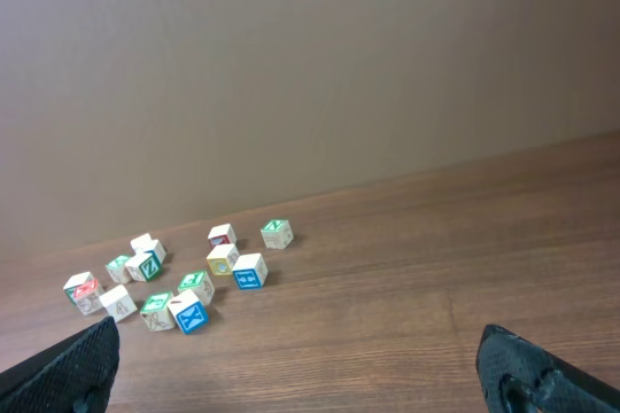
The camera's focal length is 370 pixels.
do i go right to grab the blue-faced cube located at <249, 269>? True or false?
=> False.
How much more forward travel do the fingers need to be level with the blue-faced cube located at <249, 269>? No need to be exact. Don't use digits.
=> Twenty-nine centimetres.
